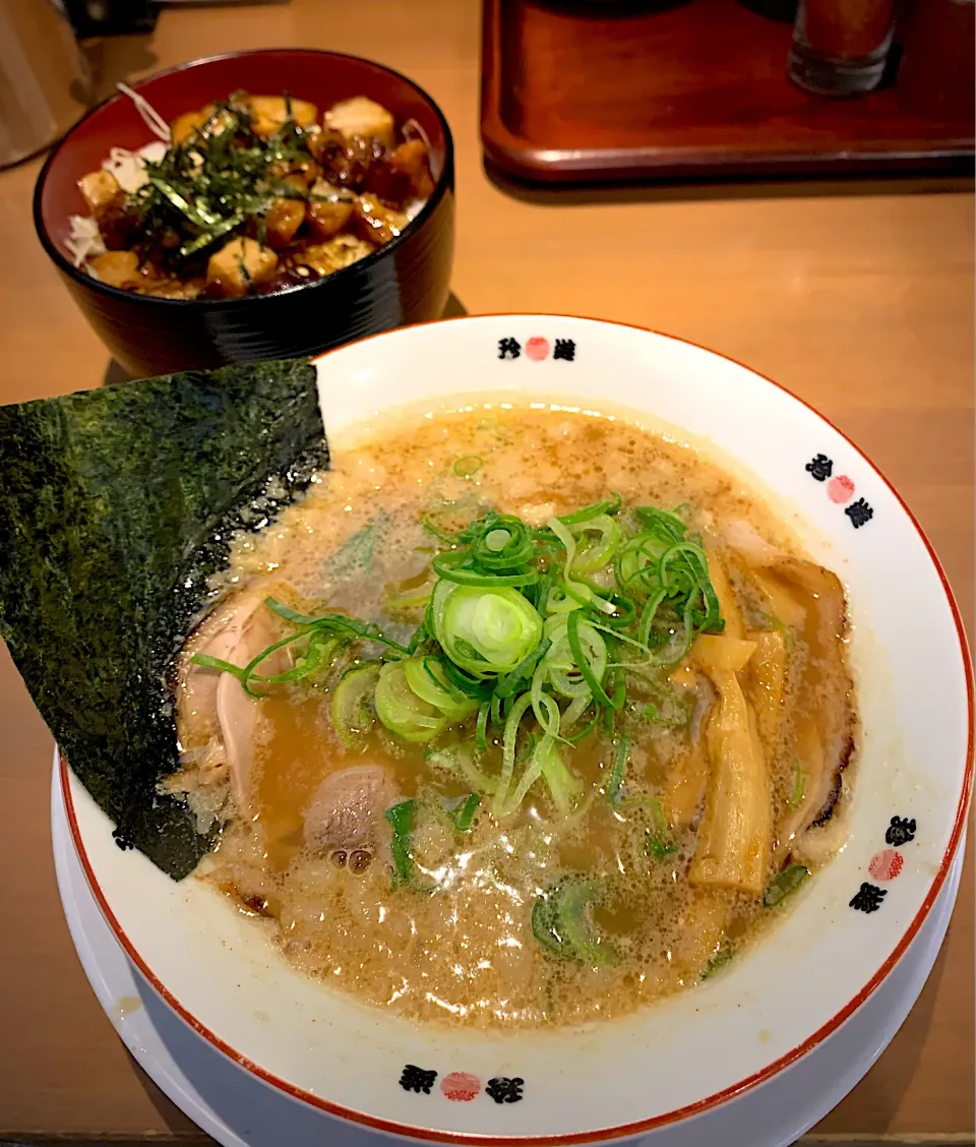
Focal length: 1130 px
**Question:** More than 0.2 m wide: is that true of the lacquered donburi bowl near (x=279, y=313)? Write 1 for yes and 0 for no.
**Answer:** 0

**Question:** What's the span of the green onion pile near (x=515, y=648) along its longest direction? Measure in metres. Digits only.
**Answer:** 0.114

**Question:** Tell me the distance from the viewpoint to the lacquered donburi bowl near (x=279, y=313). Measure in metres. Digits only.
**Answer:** 0.300

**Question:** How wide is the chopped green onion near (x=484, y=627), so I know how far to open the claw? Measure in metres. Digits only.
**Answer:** 0.026

